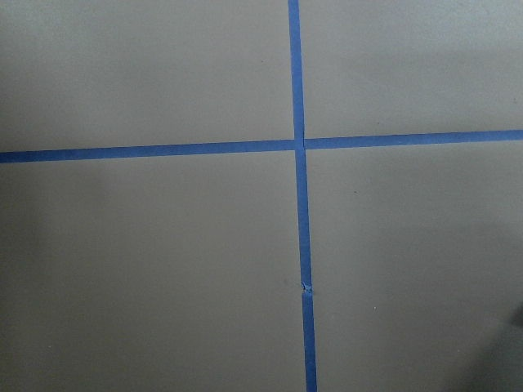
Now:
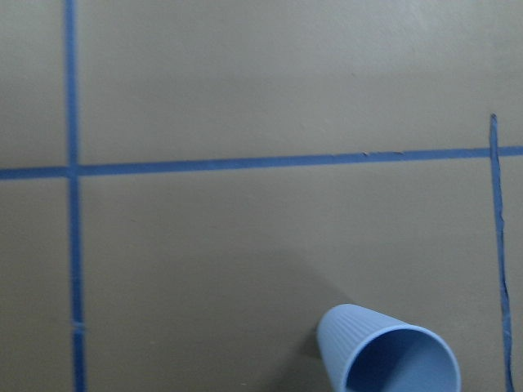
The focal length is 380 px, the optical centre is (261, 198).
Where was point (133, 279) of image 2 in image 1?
[355, 247]
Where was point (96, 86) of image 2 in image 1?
[319, 64]
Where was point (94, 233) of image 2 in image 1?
[319, 203]
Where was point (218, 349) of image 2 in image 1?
[434, 315]
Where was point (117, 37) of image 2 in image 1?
[338, 16]
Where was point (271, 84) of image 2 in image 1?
[485, 58]
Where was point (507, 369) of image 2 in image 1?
out of view
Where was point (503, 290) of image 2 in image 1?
out of view
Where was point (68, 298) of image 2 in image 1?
[297, 263]
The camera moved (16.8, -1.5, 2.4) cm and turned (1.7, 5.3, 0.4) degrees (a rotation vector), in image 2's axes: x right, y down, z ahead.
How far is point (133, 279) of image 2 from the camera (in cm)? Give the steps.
In image 1: (355, 247)
Lens distortion: small
With the camera's turn undone = (355, 247) rotated by (-1.7, -5.3, -0.4) degrees = (319, 257)
Parallax in x = 319 - 133 = 186 px
Pixels from centre = 319 - 261 = 58 px
Depth = (focal length * move right - pixels from centre * move ahead) / parallax = (380 * 16.8 - 58 * 2.4) / 186 = (6384 - 139.2) / 186 = 6244.8 / 186 = 33.6 cm
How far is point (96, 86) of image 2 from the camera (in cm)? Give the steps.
In image 1: (319, 64)
Lens distortion: small
With the camera's turn undone = (319, 64) rotated by (-1.7, -5.3, -0.4) degrees = (282, 77)
Parallax in x = 282 - 96 = 186 px
Pixels from centre = 282 - 261 = 21 px
Depth = (focal length * move right - pixels from centre * move ahead) / parallax = (380 * 16.8 - 21 * 2.4) / 186 = (6384 - 50.4) / 186 = 6333.6 / 186 = 34.1 cm
